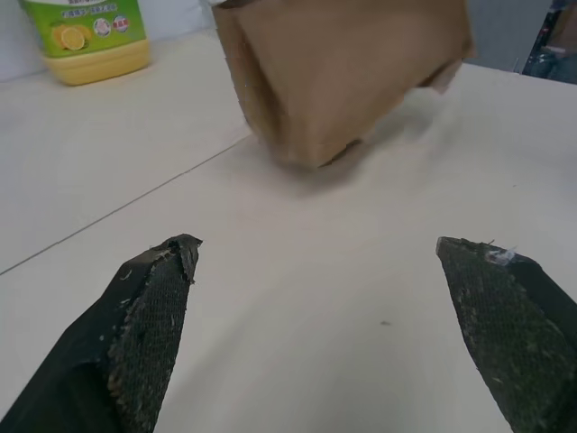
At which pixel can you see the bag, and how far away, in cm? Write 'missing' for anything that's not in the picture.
(343, 72), 25.4 centimetres
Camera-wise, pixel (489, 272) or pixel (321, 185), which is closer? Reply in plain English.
Pixel (489, 272), I think.
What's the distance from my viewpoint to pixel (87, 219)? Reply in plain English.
Somewhere near 28.5 centimetres.
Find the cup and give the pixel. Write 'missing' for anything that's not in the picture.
missing
